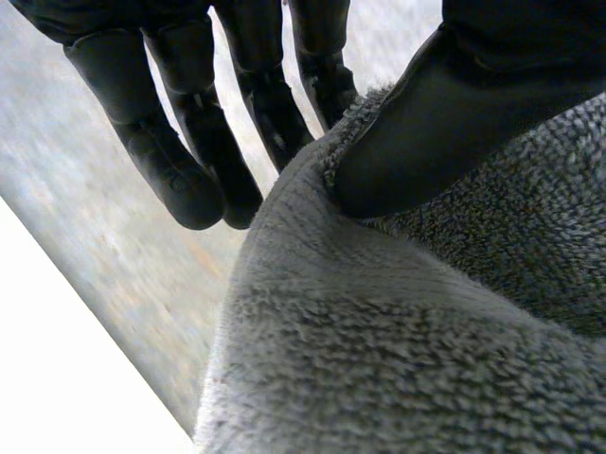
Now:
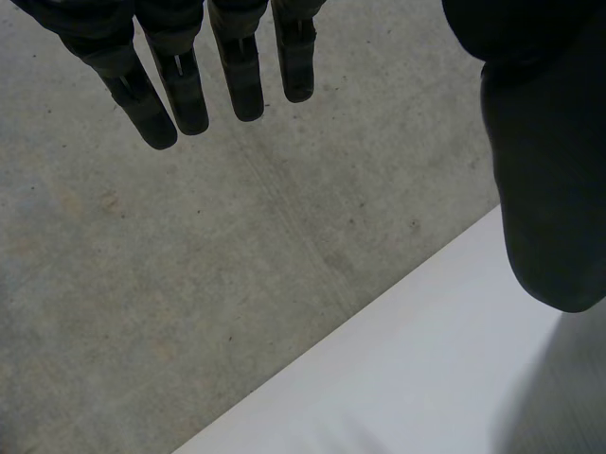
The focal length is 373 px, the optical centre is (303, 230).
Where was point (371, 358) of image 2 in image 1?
out of view
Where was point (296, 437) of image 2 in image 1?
out of view
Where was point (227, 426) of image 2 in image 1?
out of view
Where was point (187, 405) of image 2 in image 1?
out of view
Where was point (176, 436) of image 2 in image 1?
out of view
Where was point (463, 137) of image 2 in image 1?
out of view
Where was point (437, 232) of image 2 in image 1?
out of view
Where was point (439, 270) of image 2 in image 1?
out of view
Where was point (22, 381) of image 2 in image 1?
out of view
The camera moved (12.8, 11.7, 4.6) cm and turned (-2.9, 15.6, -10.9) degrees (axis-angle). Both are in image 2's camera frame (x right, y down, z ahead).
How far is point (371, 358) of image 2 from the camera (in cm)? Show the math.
In image 1: out of view, so can't triangulate
Depth by eye: about 51.8 cm
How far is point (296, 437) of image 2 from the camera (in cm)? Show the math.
In image 1: out of view, so can't triangulate
Depth by eye: about 45.0 cm
